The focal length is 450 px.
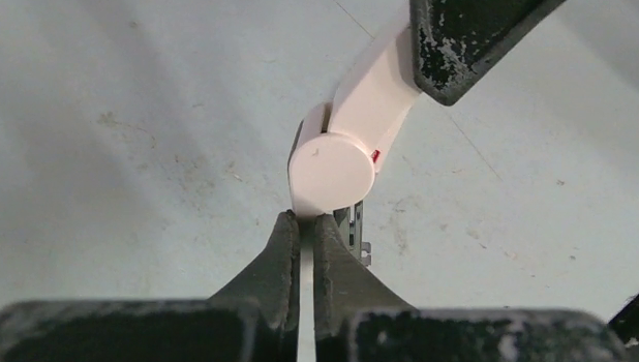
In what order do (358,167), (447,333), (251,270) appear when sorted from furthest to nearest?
(358,167), (251,270), (447,333)

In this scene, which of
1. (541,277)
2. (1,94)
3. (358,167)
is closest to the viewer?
(358,167)

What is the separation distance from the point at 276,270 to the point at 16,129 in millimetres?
252

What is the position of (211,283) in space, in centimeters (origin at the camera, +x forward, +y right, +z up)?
(24.3, -5.9, -5.6)

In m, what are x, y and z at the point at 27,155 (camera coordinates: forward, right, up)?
(0.262, -0.175, 0.015)

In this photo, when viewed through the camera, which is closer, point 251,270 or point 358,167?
point 251,270

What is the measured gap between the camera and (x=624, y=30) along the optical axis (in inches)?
12.04

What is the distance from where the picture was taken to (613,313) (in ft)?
0.805

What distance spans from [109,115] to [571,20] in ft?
1.039

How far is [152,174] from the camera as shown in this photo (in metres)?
0.261

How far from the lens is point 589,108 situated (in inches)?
11.25

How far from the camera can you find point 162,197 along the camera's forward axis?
10.13 inches

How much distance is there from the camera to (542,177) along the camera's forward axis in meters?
0.269

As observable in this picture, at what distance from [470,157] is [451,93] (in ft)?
0.561

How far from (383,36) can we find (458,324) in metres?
0.100

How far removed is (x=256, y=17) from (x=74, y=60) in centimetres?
12.2

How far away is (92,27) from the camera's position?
29.2 cm

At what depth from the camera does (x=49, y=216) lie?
0.824ft

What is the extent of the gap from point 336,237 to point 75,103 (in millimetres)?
230

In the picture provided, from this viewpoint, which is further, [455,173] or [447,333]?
[455,173]

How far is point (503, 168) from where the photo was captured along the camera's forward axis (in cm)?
27.0

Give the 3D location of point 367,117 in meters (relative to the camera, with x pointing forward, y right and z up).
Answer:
(0.128, 0.014, 0.018)

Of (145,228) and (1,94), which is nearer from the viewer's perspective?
(145,228)
